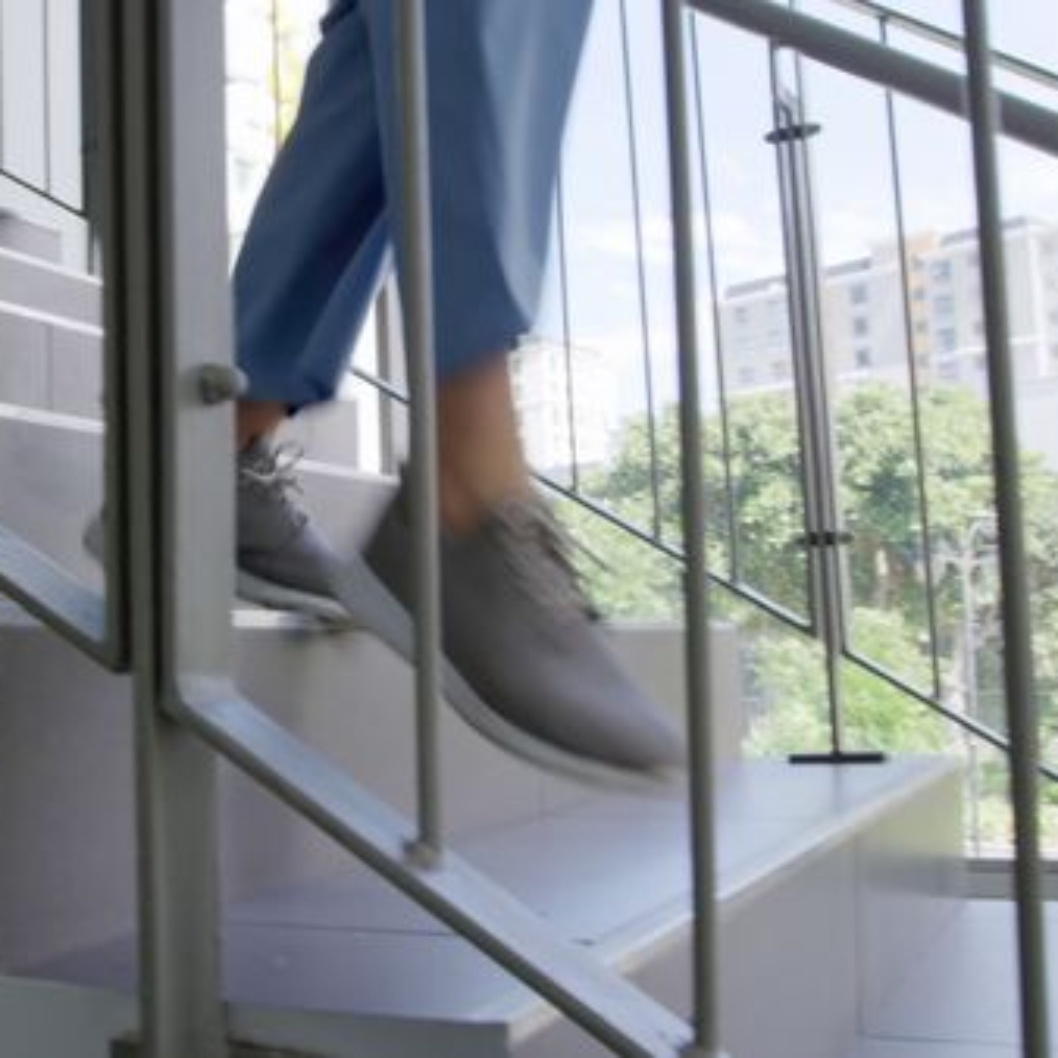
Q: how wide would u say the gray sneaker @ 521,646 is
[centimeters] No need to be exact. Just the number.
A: 12
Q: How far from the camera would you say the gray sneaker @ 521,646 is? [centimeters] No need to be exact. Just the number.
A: 147
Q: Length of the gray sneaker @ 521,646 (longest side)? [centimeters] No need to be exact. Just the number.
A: 26
